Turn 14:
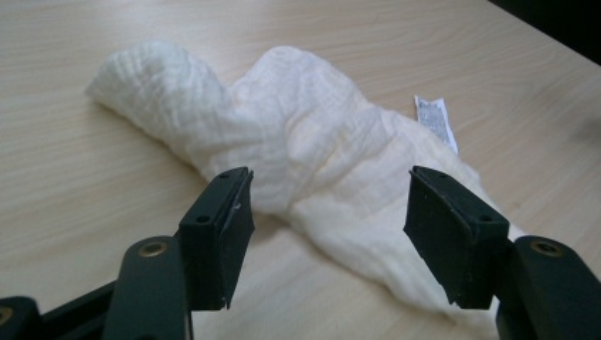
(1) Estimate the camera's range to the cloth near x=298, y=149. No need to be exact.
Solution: 0.16 m
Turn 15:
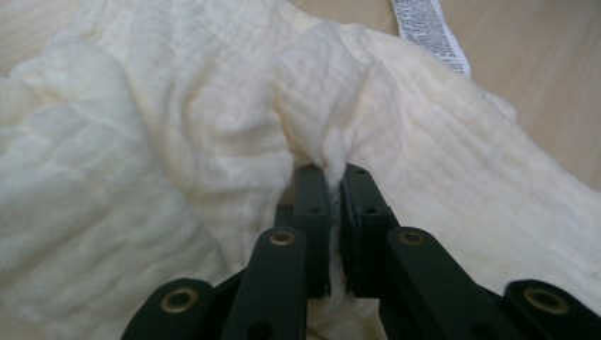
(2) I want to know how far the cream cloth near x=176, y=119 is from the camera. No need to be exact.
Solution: 0.10 m
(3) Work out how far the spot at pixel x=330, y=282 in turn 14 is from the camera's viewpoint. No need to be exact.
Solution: 0.16 m
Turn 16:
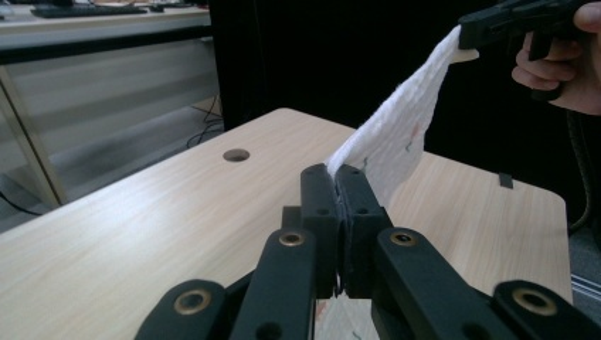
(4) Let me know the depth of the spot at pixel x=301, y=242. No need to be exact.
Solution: 0.07 m
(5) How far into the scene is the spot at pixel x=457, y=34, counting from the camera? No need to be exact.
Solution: 0.25 m
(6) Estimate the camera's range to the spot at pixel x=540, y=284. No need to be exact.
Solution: 0.36 m
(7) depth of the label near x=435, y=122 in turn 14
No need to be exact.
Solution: 0.27 m
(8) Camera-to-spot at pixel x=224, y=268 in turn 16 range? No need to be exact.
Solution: 0.36 m
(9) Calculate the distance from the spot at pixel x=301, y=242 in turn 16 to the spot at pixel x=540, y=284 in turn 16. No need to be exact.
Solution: 0.42 m
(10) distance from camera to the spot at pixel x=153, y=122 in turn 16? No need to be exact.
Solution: 2.11 m
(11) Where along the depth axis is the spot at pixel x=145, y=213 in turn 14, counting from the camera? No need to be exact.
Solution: 0.17 m
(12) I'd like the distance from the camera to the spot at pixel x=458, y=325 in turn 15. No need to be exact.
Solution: 0.05 m
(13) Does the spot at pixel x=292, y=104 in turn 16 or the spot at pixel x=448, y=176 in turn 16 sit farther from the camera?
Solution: The spot at pixel x=292, y=104 in turn 16
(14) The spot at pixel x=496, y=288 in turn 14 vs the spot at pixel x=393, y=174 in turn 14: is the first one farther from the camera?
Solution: No
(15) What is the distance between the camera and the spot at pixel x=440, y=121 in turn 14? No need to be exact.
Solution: 0.28 m
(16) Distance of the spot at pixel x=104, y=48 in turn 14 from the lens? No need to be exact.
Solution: 0.24 m
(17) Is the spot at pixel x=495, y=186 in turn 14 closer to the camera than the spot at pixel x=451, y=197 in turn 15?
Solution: No
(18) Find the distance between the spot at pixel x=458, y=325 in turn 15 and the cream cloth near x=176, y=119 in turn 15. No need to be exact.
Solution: 0.09 m
